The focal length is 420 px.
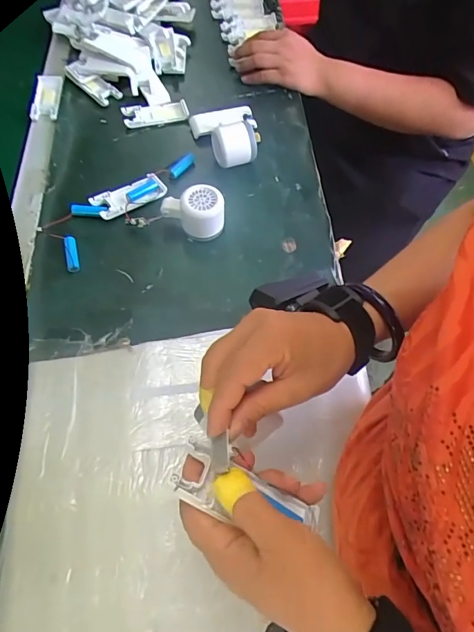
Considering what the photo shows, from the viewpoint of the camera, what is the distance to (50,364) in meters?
0.475

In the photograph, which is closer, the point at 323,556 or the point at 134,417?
the point at 323,556

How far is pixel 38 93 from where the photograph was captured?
0.684 m

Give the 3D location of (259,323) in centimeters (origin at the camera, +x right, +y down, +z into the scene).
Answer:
(1.5, 0.5, 27.9)

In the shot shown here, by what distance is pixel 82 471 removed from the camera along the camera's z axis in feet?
1.378

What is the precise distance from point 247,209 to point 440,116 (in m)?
0.427

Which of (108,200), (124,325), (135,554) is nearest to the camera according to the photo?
(135,554)

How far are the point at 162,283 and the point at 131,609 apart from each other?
34.8 cm

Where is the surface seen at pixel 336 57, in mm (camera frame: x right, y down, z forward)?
(172, -445, 725)

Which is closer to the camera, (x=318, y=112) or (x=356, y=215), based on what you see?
(x=318, y=112)

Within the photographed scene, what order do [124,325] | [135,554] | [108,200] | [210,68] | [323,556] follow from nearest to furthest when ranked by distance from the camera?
[323,556], [135,554], [124,325], [108,200], [210,68]

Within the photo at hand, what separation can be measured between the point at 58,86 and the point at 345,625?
804mm

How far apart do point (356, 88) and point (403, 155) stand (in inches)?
7.92

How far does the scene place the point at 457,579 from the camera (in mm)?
186

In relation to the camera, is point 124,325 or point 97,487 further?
point 124,325

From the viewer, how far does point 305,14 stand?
1.482m

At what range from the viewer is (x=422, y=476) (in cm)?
20.5

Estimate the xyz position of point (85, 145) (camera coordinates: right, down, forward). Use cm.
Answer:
(-22.9, -25.8, 63.6)

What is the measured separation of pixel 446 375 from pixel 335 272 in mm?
373

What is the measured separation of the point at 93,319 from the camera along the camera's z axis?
0.516 m

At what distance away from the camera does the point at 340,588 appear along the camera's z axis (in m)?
0.224

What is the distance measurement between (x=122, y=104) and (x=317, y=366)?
60.7 cm

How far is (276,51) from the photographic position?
69.8 cm
